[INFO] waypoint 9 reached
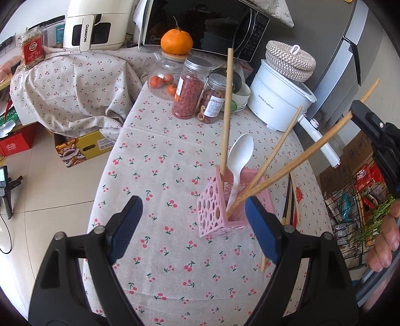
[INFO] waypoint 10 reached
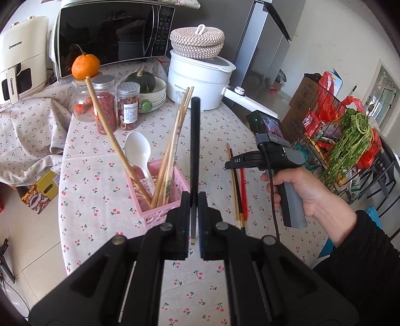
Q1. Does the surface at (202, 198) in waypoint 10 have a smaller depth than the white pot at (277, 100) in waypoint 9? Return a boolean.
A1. true

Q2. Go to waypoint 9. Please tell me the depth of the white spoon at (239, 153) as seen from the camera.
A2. 177 millimetres

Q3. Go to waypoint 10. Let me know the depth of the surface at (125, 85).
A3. 320 millimetres

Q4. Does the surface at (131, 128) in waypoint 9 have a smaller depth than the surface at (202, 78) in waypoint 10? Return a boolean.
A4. true

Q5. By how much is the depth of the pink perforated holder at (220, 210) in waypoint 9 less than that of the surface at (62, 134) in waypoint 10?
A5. 248 millimetres

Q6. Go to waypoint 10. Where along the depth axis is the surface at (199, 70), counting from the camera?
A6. 404 millimetres

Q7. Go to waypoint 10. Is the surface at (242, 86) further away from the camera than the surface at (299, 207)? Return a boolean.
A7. true

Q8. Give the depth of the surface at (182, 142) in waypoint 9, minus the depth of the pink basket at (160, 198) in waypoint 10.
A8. 100 millimetres

